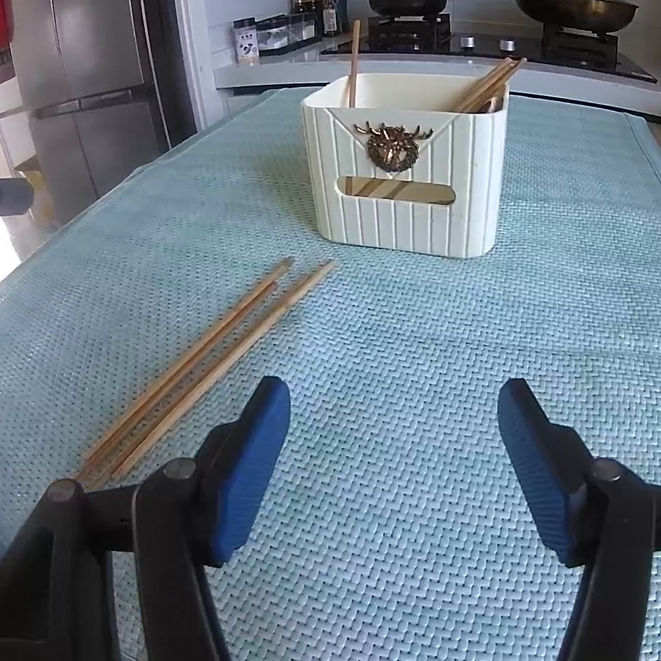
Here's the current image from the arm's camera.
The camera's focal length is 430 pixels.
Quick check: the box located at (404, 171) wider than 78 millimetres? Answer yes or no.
Yes.
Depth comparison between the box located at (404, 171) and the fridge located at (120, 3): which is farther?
The fridge.
